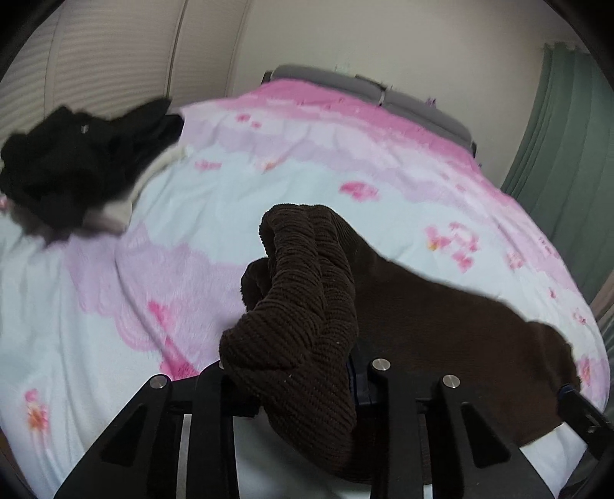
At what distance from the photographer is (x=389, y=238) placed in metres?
0.289

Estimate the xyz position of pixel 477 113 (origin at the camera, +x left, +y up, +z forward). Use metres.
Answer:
(-1.650, 1.409, 1.455)

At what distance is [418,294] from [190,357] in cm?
18.4

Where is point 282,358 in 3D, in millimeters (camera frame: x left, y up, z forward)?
(7, -30, 68)

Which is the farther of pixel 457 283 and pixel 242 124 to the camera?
pixel 242 124

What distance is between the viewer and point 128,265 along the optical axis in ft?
0.578

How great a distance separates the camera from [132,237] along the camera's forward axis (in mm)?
212

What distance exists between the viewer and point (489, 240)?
1.147ft

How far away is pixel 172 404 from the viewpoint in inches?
2.39

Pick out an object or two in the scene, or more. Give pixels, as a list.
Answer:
- green curtain (568, 134)

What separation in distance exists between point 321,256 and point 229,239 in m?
0.166

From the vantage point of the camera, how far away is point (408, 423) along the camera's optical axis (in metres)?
0.050

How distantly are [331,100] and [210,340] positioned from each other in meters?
1.459

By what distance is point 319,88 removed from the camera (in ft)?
4.077

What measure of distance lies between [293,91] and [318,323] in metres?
1.506

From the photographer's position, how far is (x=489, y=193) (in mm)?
753

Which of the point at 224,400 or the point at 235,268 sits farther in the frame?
the point at 235,268

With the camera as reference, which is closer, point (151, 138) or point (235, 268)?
point (235, 268)
